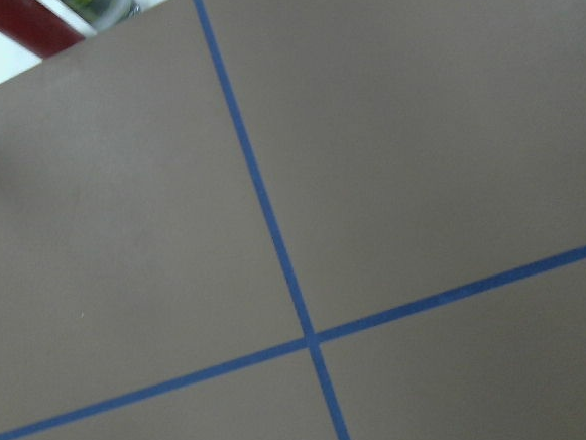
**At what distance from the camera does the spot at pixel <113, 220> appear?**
Roughly 48 centimeters.

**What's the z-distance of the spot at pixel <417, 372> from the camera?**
Roughly 39 centimeters.

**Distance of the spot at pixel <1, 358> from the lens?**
Roughly 49 centimeters.

